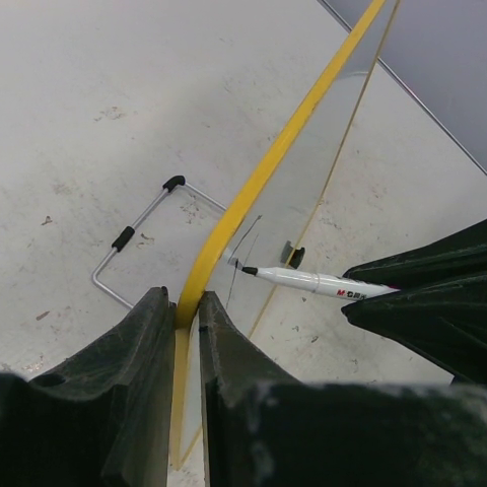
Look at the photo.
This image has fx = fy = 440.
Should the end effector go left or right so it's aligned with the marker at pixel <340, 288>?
Right

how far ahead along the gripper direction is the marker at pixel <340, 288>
35 mm

